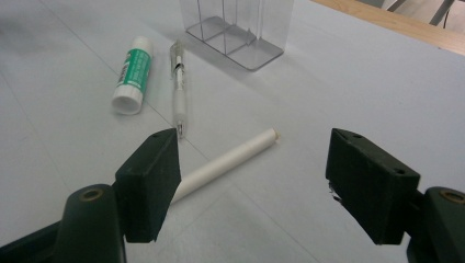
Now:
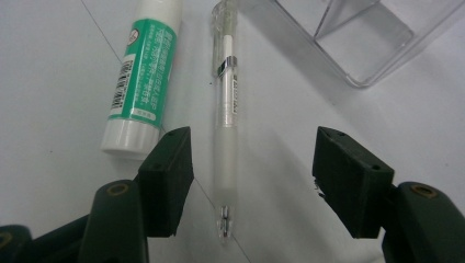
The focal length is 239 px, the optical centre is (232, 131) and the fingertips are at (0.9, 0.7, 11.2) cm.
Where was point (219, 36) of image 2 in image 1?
[174, 57]
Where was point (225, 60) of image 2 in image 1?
[177, 65]
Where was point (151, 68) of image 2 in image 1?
[138, 66]
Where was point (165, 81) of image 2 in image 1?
[145, 74]
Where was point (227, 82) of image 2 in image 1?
[179, 73]
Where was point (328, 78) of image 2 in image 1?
[234, 69]
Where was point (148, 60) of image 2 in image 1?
[136, 64]
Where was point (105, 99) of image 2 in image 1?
[110, 90]
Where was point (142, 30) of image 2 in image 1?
[132, 52]
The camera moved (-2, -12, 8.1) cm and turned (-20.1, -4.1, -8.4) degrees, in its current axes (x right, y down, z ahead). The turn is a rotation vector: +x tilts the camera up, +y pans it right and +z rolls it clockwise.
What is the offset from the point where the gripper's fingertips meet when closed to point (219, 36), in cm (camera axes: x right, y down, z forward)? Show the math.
Same point in image 1: (174, 57)
Lens distortion: small
With the camera's turn undone = (174, 57) rotated by (20.1, 4.1, 8.4) degrees = (202, -57)
Disparity in y = -57 - 36 = -93 px
Pixels from centre = -57 - 131 = -188 px
Depth = (focal length * move down - pixels from centre * move ahead) / disparity = (239 * (-12) - (-188) * 8.1) / (-93) = (-2868 - (-1522.8)) / (-93) = -1345.2 / (-93) = 14.5 cm
Right of the camera = (x - centre x) * depth / focal length = (219 - 232) * 14.5 / 239 = -0.8 cm
Down from the camera = (y - centre y) * depth / focal length = (36 - 131) * 14.5 / 239 = -5.8 cm
From the fingertips = (right, down, depth) - fingertips = (-0.8, -5.8, 14.5) - (0.9, 0.7, 11.2) = (-1.7, -6.5, 3.3) cm
Between the fingers? no
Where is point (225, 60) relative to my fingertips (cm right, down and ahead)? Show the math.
Same point in image 1: (177, 65)
Lens distortion: small
With the camera's turn undone = (177, 65) rotated by (20.1, 4.1, 8.4) degrees = (205, -46)
Disparity in y = -46 - 60 = -106 px
Pixels from centre = -46 - 131 = -177 px
Depth = (focal length * move down - pixels from centre * move ahead) / disparity = (239 * (-12) - (-177) * 8.1) / (-106) = (-2868 - (-1433.7)) / (-106) = -1434.3 / (-106) = 13.5 cm
Right of the camera = (x - centre x) * depth / focal length = (225 - 232) * 13.5 / 239 = -0.4 cm
Down from the camera = (y - centre y) * depth / focal length = (60 - 131) * 13.5 / 239 = -4.0 cm
From the fingertips = (right, down, depth) - fingertips = (-0.4, -4.0, 13.5) - (0.9, 0.7, 11.2) = (-1.3, -4.7, 2.3) cm
Between the fingers? no
